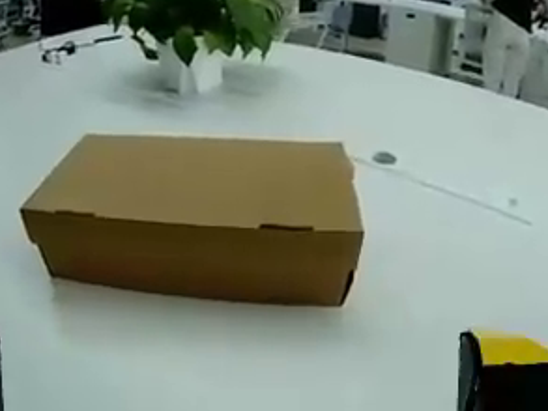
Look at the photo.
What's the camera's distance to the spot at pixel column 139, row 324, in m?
Its depth is about 0.324 metres.
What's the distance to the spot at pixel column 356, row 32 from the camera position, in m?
4.785 metres from the camera.
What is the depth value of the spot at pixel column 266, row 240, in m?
0.304 metres from the camera.
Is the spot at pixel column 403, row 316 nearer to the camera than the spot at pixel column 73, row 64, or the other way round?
Going with the spot at pixel column 403, row 316.
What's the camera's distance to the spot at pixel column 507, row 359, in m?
Around 0.085 metres.
